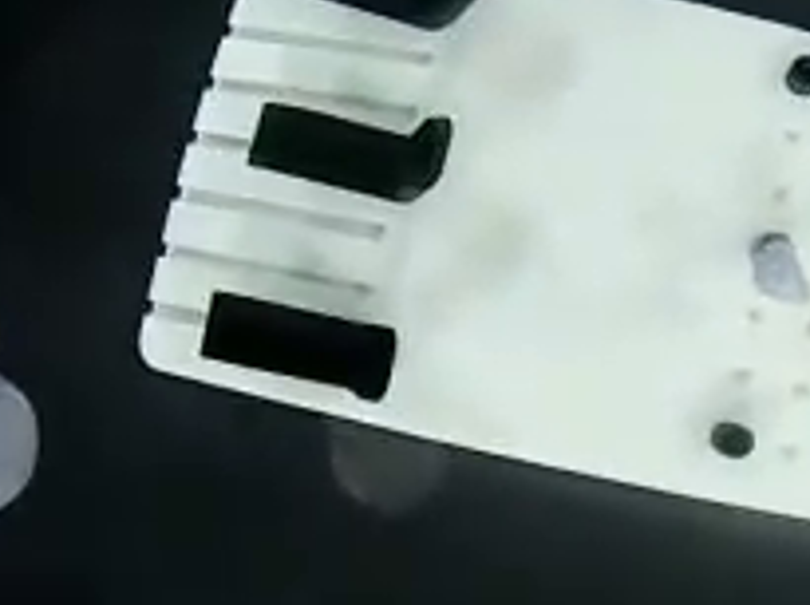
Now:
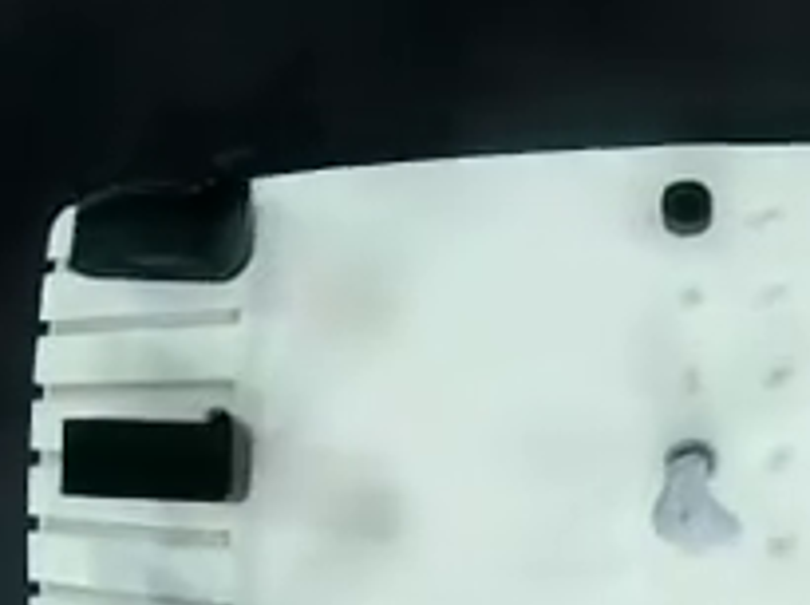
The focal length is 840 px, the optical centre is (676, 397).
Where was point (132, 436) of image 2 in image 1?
[331, 131]
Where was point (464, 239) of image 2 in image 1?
[635, 51]
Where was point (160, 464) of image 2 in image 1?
[347, 158]
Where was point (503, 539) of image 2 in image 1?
[617, 275]
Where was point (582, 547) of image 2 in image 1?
[675, 294]
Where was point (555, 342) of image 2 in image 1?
[688, 142]
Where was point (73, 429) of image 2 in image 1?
[274, 112]
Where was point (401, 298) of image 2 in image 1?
[576, 81]
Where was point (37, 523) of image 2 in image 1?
[182, 194]
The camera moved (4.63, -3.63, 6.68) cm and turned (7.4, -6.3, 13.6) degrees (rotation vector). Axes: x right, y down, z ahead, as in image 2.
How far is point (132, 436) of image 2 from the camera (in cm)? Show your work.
Match in image 1: (331, 131)
Lens distortion: too large to triangulate
Depth by eye ~ 17.7 cm
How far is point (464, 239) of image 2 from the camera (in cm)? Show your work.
Match in image 1: (635, 51)
Lens distortion: too large to triangulate
Depth by eye ~ 20.2 cm
